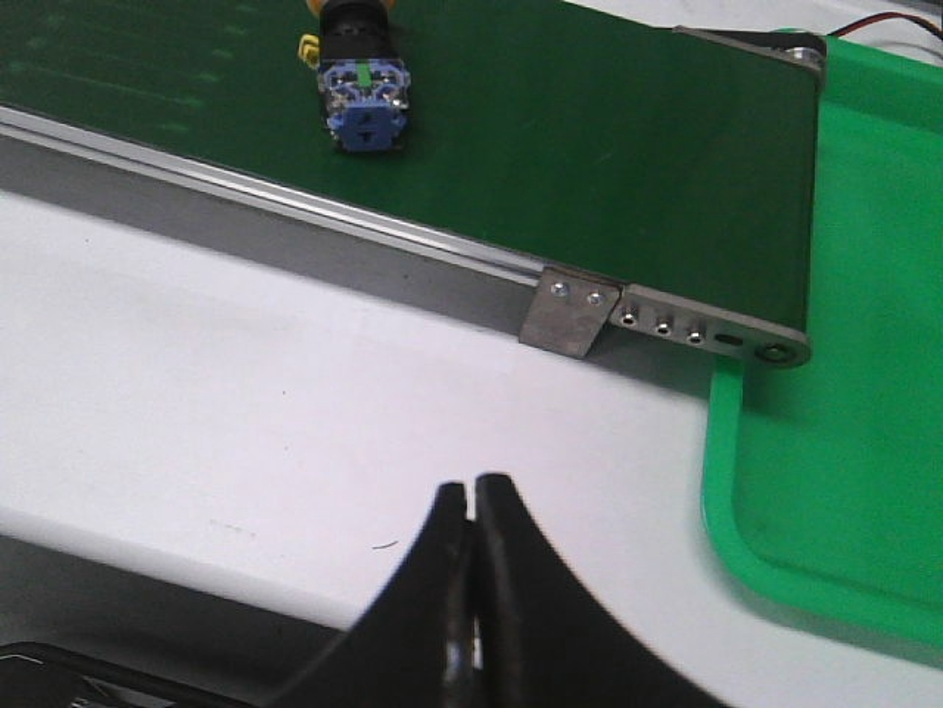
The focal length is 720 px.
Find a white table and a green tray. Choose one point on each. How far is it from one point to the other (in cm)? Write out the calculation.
White table: pixel (221, 398), depth ≈ 32.7 cm
Green tray: pixel (827, 487), depth ≈ 34.1 cm
Gap in the image plane ≈ 28.1 cm
Depth gap = 34.1 − 32.7 = 1.4 cm
Total distance = √(gap in the image plane² + depth gap²) = √(28.1² + 1.4²) = 28.1 cm
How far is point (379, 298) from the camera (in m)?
0.360
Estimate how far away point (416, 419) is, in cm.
33.5
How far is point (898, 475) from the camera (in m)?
0.347
